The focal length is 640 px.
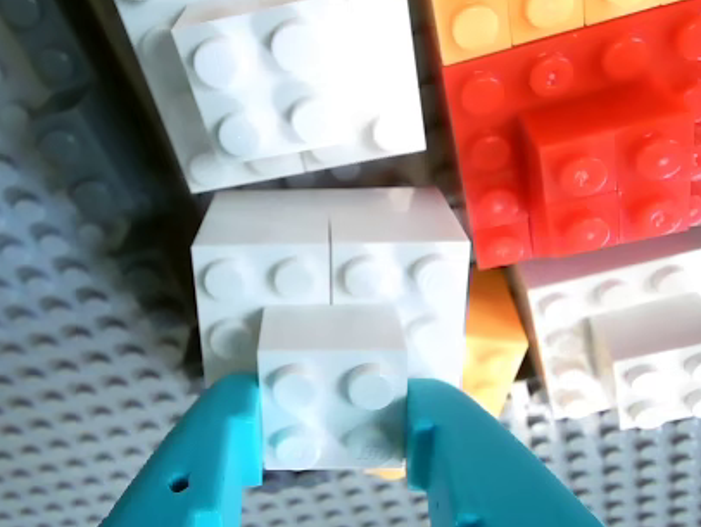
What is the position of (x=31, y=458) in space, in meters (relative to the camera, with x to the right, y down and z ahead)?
(-0.076, 0.047, 0.148)

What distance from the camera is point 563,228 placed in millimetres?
82

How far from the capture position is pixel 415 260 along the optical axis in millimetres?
95

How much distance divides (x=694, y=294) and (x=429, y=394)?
0.134 ft

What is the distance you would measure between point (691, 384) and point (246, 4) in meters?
0.081

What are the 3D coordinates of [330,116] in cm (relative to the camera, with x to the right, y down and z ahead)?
(-0.2, -1.5, 6.8)

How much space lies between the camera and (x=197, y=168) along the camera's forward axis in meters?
0.080

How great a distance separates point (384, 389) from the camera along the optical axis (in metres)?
0.093

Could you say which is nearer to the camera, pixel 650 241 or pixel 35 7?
pixel 35 7

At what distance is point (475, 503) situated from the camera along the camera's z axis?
0.079 m

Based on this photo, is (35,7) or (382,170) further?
(382,170)

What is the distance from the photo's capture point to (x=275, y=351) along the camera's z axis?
0.299 feet

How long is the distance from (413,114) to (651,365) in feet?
0.165

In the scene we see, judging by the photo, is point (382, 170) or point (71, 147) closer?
point (71, 147)

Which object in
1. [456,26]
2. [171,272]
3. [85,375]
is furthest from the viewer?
[85,375]

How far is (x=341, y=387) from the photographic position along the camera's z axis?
0.095 metres

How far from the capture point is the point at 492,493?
0.266 feet

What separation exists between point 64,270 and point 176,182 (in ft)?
0.101

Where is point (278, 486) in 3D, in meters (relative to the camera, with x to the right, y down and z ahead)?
(-0.014, 0.045, 0.129)

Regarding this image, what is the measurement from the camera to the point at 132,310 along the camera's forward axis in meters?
0.122

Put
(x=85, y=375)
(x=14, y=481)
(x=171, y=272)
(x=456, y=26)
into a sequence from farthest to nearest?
(x=14, y=481) > (x=85, y=375) > (x=171, y=272) > (x=456, y=26)
